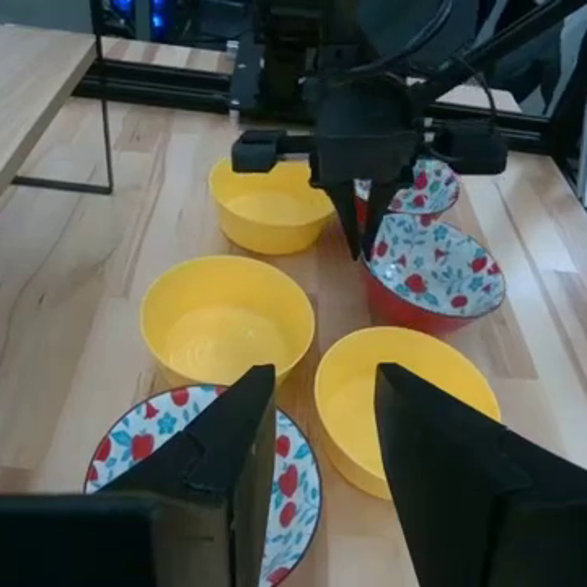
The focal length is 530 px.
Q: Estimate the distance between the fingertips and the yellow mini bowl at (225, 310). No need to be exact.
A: 0.32 metres
